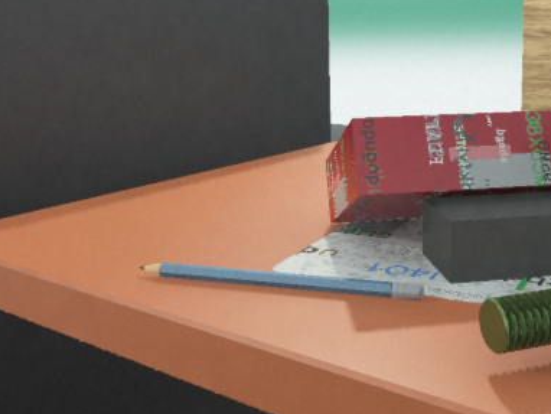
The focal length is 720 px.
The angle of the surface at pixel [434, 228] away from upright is 0 deg.
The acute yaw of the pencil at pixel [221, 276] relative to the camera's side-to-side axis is 22 deg.
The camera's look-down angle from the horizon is 14 deg.
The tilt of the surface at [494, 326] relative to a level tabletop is 90 deg.
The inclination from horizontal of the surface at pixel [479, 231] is 90 deg.
